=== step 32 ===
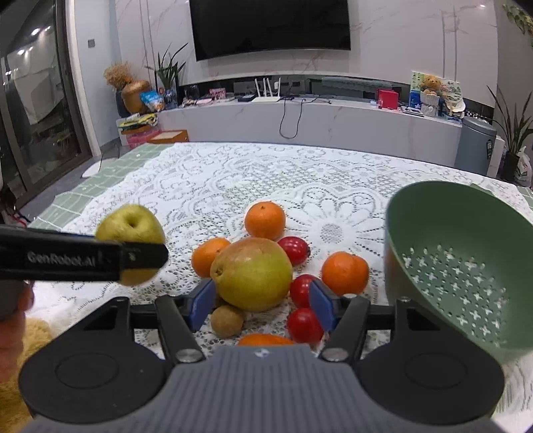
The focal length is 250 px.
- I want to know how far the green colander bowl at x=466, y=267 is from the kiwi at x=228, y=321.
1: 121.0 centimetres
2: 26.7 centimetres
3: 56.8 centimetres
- 2
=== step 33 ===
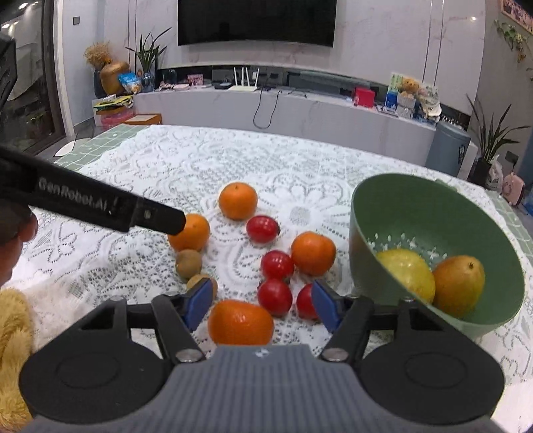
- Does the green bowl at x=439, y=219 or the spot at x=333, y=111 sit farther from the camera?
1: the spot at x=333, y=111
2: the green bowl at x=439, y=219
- 1
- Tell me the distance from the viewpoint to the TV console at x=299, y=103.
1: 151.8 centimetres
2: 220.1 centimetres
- 1
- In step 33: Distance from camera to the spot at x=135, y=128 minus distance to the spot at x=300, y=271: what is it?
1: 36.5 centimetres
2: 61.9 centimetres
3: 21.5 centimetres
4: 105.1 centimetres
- 1
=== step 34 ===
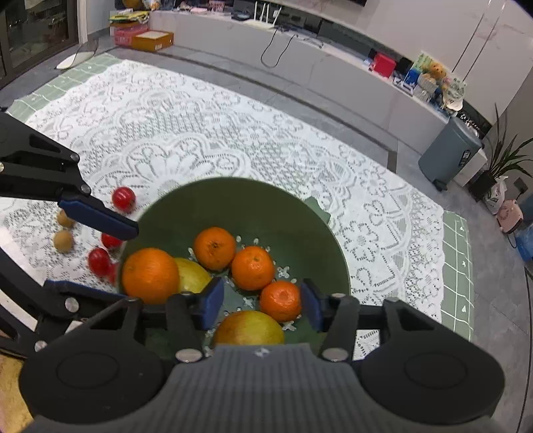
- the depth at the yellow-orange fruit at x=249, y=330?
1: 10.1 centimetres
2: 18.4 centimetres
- 2
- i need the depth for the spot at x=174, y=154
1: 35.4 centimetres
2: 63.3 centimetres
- 1
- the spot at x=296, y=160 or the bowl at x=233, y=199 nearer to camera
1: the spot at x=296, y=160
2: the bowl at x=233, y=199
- 2
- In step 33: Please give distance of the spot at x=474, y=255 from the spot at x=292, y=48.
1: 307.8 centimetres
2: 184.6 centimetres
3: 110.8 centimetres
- 2
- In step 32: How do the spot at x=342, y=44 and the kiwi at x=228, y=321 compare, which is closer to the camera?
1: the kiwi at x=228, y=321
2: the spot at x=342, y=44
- 1
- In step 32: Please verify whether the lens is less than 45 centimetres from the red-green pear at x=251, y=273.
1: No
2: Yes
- 2
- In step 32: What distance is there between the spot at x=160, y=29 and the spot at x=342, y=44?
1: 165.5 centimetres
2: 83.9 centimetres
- 1
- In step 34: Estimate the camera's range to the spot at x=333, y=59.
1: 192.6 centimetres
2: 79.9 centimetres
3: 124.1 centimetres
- 3
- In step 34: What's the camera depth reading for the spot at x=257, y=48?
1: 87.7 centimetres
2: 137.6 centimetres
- 2
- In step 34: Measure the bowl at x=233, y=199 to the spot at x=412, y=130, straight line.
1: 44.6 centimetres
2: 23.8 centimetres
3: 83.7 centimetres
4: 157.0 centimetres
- 4
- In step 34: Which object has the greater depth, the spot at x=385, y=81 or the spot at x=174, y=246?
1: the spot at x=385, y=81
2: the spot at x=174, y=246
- 1
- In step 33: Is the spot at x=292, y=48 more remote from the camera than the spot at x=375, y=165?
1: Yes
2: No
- 1
